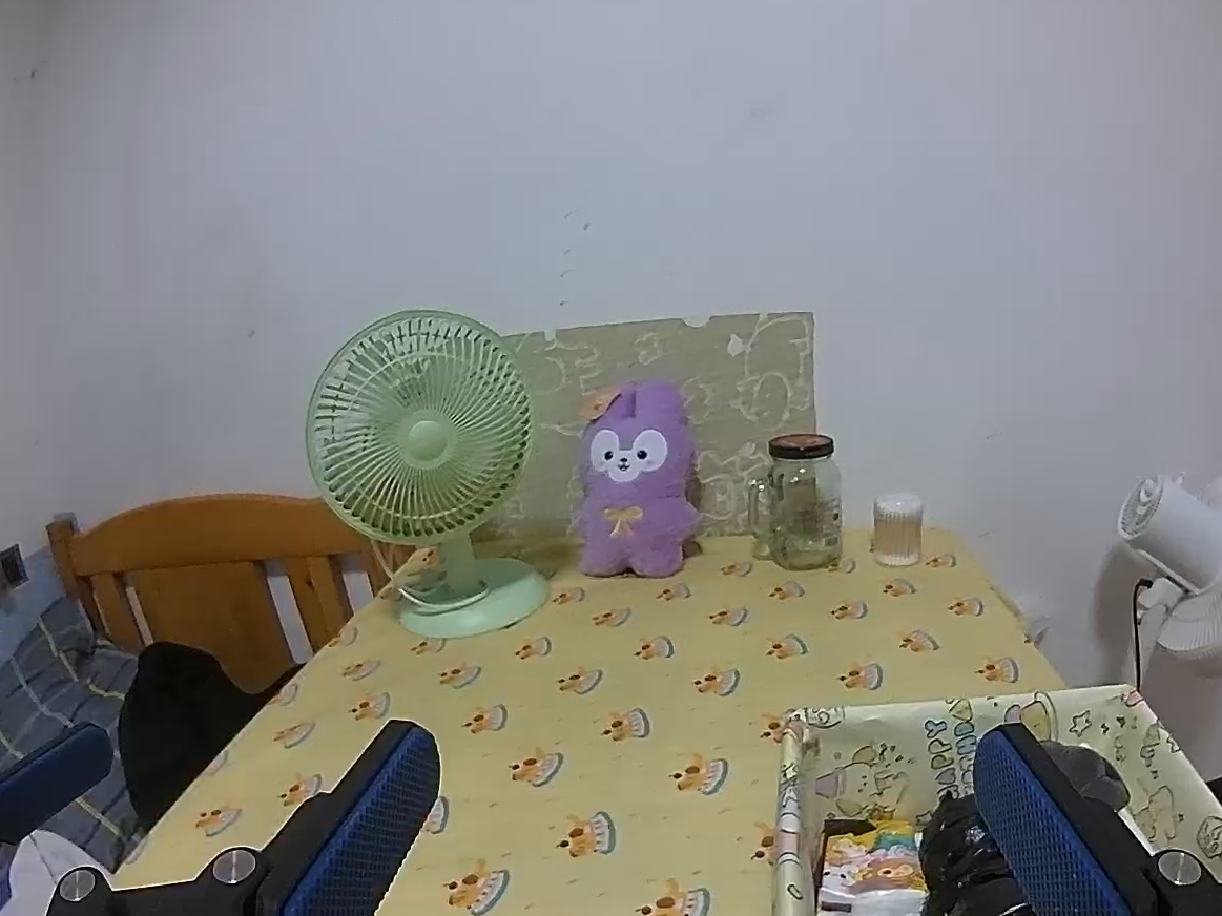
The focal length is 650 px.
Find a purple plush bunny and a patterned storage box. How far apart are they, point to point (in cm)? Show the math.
Purple plush bunny: at (636, 519), depth ~ 71.0 cm
Patterned storage box: at (852, 762), depth ~ 31.3 cm
Gap in the image plane ~ 20.5 cm
Depth gap = 71.0 - 31.3 = 39.7 cm
Total distance = sqrt(gap in the image plane**2 + depth gap**2) = sqrt(20.5**2 + 39.7**2) = 44.7 cm
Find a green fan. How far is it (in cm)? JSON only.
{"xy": [420, 415], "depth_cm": 50.8}
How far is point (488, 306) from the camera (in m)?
0.740
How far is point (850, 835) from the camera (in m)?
0.305
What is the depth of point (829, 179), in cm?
67.5
